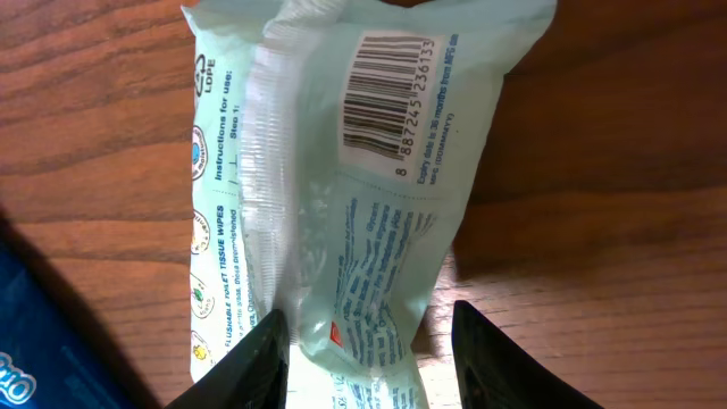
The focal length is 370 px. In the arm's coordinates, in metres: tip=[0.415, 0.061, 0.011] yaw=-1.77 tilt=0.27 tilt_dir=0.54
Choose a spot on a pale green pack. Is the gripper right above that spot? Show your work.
Pale green pack: at (349, 85)
Spot straight below the gripper: (359, 338)
Gap right in the image ≈ -0.002 m
Gap up in the image ≈ 0.062 m
Image right, in the arm's axes = (cos(yaw), sin(yaw)) = (cos(-1.77), sin(-1.77)) = (-0.198, -0.980)
Image up, in the arm's axes = (-sin(yaw), cos(yaw)) = (0.980, -0.198)
Move = gap right × image right + gap up × image up = -0.002 × (-0.198, -0.980) + 0.062 × (0.980, -0.198) = (0.061, -0.010) m
Goal = tip + move = (0.415, 0.061) + (0.061, -0.010) = (0.476, 0.051) m
Length of the move = √(0.061² + (-0.010)²) = 0.062 m
Lined up (within 0.02 m)? 0.062 ≥ 0.02, so no
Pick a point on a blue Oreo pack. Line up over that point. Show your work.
Blue Oreo pack: at (53, 378)
Spot straight below the gripper: (359, 338)
Gap right in the image ≈ -0.109 m
Gap up in the image ≈ -0.033 m
Image right, in the arm's axes = (cos(yaw), sin(yaw)) = (cos(-1.77), sin(-1.77)) = (-0.198, -0.980)
Image up, in the arm's axes = (-sin(yaw), cos(yaw)) = (0.980, -0.198)
Move = gap right × image right + gap up × image up = -0.109 × (-0.198, -0.980) + (-0.033) × (0.980, -0.198) = (-0.011, 0.113) m
Goal = tip + move = (0.415, 0.061) + (-0.011, 0.113) = (0.404, 0.174) m
Length of the move = √((-0.011)² + 0.113²) = 0.114 m
Lined up to begin with (within 0.02 m)? 0.114 ≥ 0.02, so no
